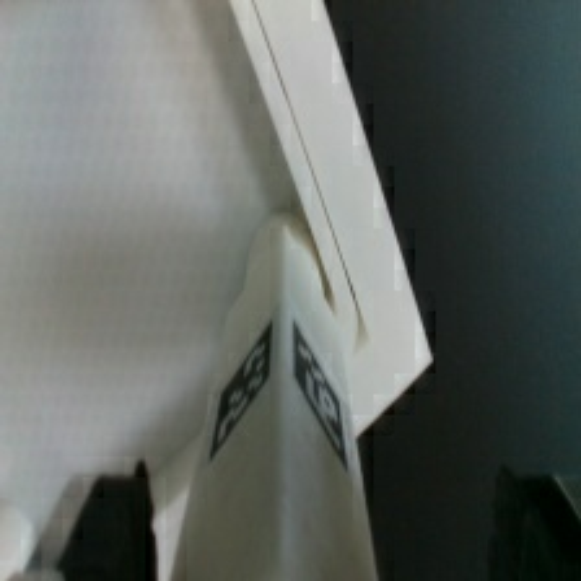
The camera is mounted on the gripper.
Tell me how far into the scene point (x=180, y=206) sits, measured from the camera. Roughly is fine. Spell it out.
seven inches

Is the separation between point (x=234, y=273) and the camera under 3 inches?
nope

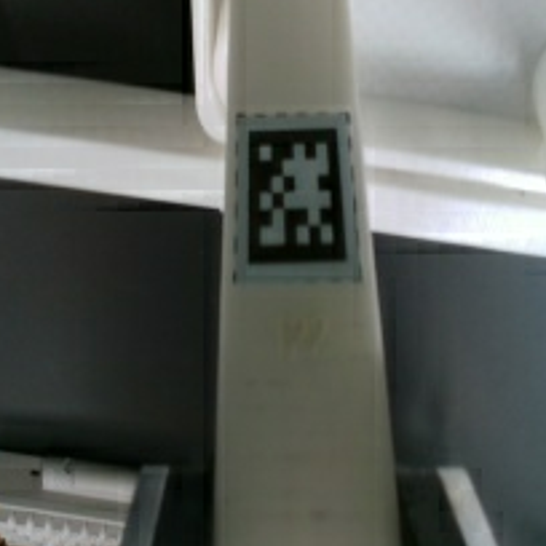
Tell me how far into the scene point (x=410, y=346) sits, measured from the camera. Roughly is fine. Spell it out.
thirteen inches

Is the separation between point (x=135, y=469) and the camera under 40 inches?
yep

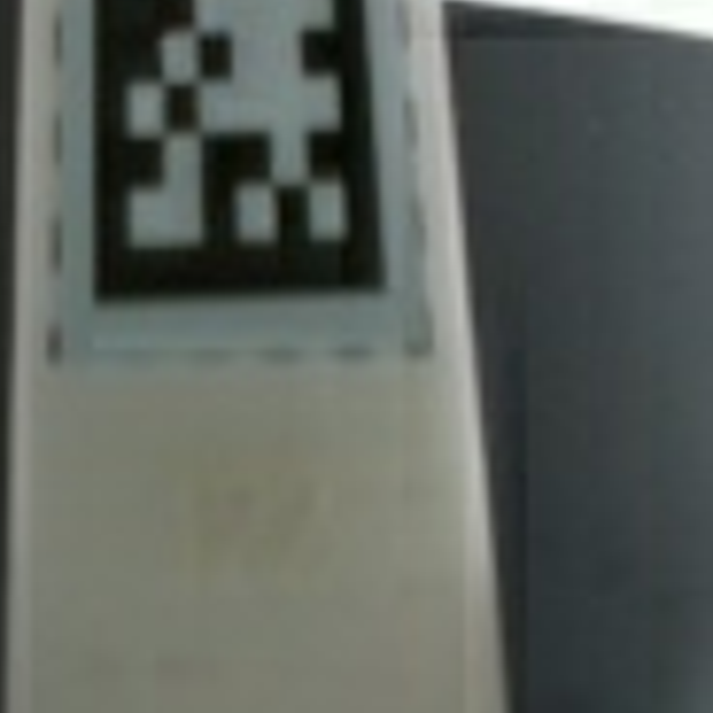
Tell me how far into the scene point (x=523, y=58) sits, measured from the camera. Roughly is fine. Spell it out.
nine inches

Is the separation between point (x=569, y=507) and the camera under 20 inches?
yep

